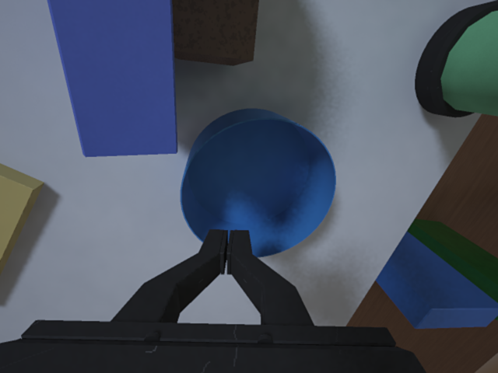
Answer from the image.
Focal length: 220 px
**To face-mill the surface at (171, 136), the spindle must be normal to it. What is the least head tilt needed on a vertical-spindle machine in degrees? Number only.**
16

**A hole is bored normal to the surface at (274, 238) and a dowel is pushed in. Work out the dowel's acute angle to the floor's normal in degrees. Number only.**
89

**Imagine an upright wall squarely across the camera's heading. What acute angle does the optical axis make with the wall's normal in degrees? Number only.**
62

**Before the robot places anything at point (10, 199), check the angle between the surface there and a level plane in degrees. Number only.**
0

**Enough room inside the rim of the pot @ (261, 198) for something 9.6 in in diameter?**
nope

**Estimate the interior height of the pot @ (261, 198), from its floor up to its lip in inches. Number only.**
2.0

